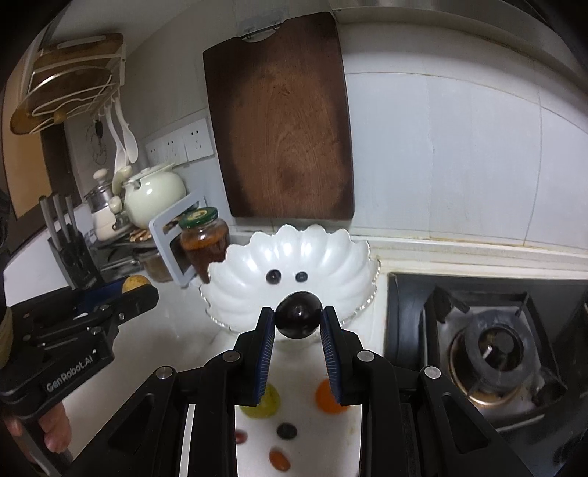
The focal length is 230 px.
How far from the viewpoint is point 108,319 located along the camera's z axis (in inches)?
3.61

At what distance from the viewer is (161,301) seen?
42.7cm

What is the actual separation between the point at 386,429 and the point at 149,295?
6.25 inches

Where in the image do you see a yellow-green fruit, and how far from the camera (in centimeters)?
(265, 406), 19.8 centimeters

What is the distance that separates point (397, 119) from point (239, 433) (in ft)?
1.640

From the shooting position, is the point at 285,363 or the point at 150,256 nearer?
the point at 285,363

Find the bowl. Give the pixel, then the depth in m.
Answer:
[331,264], 0.430 m

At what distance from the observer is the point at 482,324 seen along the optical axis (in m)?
0.207

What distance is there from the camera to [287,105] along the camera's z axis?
0.324 meters

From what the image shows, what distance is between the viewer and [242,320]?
0.335 metres

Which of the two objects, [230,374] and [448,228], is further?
[448,228]

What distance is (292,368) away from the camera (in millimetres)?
273

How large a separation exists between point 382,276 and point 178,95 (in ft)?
1.969

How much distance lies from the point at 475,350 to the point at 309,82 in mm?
443

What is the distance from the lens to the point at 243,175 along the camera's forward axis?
0.427 m

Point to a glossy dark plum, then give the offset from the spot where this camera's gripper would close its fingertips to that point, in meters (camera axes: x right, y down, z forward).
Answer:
[298,318], offset (0.000, -0.002, -0.013)

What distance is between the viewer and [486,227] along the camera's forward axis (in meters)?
0.335

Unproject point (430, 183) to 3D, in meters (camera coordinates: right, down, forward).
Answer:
(0.238, -0.123, 0.342)

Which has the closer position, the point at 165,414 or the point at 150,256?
the point at 165,414

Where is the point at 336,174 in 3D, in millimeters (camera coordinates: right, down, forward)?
(67, -131, 364)

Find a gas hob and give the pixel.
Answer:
(488, 345)

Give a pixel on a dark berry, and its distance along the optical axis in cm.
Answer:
(286, 430), 18.9 cm
